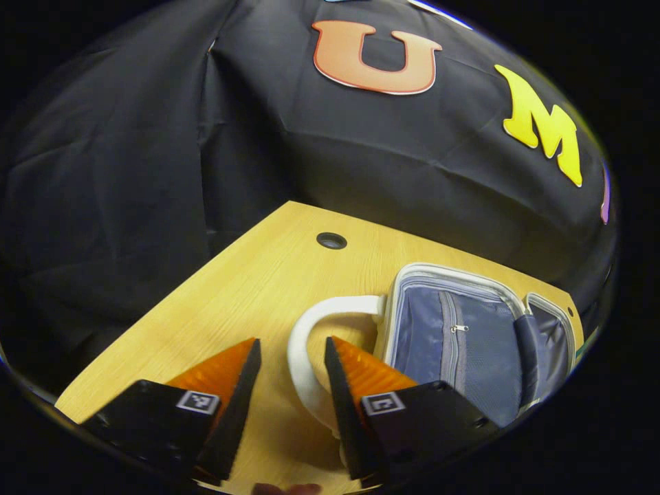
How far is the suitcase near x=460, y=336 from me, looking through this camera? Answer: 15.1 cm, roughly.
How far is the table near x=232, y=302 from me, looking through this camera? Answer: 18.2 cm, roughly.
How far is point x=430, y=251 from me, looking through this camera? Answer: 39.0 cm, roughly.
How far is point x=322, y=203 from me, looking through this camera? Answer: 46.0 cm, roughly.
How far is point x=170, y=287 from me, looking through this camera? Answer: 41.0 cm, roughly.
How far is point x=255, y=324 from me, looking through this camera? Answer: 16.9 cm, roughly.
